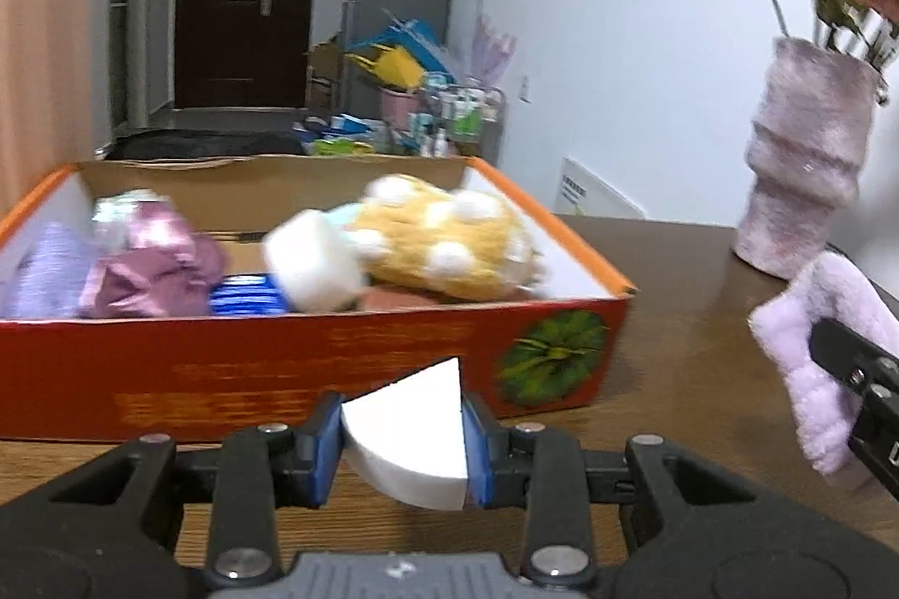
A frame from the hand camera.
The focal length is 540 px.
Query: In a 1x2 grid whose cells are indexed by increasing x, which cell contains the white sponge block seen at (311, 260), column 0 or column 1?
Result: column 0
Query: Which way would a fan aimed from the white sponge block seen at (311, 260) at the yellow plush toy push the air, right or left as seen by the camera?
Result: right
